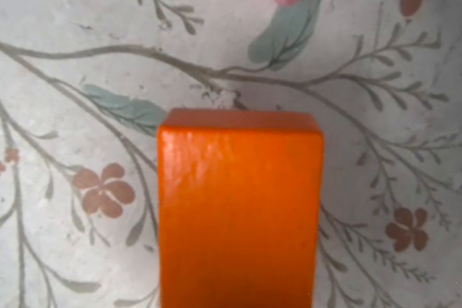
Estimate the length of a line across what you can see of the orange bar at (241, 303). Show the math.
Physical span ≈ 2.9 cm
Endpoints: (161, 303), (311, 303)
Apparent span = 311 − 161 = 150 px
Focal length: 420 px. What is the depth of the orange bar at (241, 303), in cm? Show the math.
Depth = focal length × physical span / apparent span = 420 × 2.9 / 150 = 8.1 cm
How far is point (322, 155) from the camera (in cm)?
7.5
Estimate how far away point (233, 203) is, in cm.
7.6
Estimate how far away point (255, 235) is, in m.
0.077
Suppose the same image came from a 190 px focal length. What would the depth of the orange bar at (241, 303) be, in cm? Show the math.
Depth = focal length × physical span / apparent span = 190 × 2.9 / 150 = 3.7 cm
